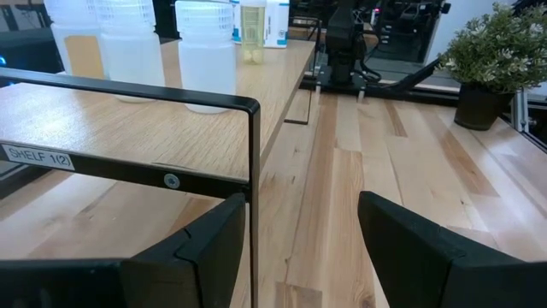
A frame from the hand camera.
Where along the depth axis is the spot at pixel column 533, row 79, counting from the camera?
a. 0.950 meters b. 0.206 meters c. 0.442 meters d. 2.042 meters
c
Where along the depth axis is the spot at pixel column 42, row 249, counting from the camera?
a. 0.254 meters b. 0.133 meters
a
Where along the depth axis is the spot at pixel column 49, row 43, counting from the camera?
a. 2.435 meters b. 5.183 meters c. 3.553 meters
a
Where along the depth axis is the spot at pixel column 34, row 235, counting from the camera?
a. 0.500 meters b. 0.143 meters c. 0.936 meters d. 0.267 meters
d
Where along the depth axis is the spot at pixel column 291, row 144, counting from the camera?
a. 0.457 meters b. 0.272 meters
a
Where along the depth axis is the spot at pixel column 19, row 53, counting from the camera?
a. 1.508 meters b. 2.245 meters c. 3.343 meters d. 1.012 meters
b
